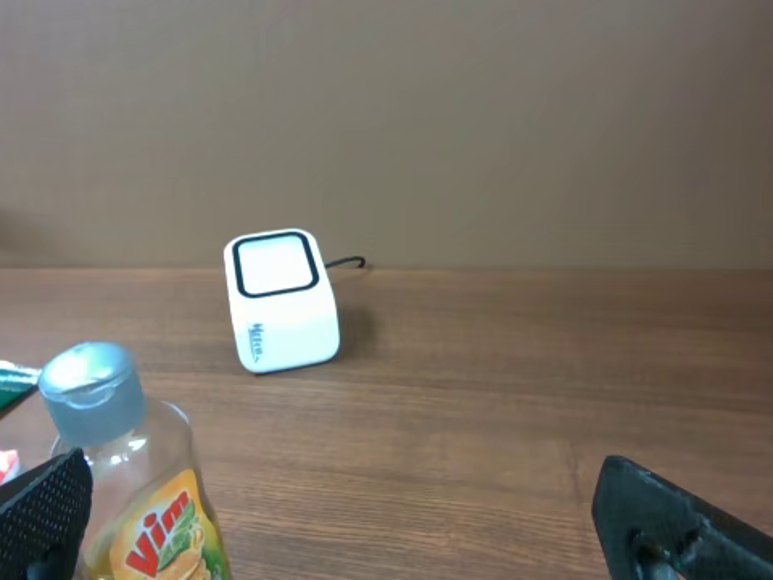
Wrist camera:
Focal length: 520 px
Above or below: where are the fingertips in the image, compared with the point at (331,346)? below
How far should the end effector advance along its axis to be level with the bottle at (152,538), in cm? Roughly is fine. 6
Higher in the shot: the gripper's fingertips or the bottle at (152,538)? the gripper's fingertips
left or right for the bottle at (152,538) left
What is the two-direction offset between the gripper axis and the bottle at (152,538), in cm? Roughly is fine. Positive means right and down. -7, 9
